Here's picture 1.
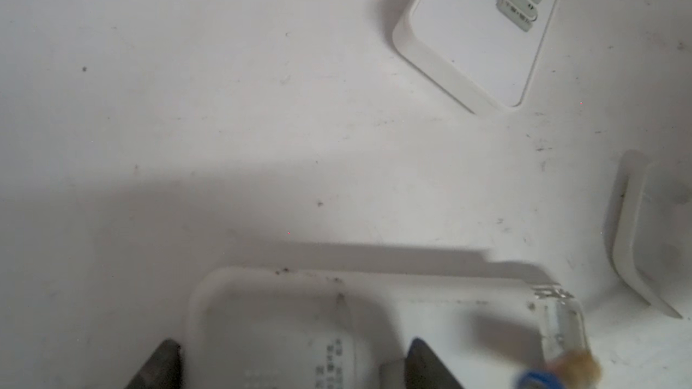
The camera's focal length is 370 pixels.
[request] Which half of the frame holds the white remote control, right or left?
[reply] Right
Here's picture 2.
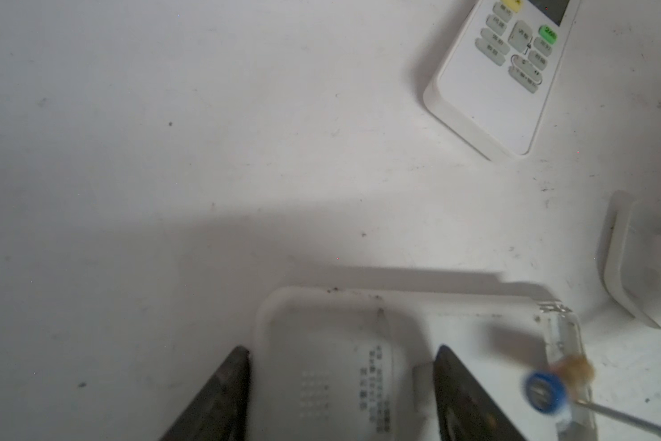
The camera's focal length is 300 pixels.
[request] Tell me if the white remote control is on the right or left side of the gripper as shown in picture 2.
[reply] Right
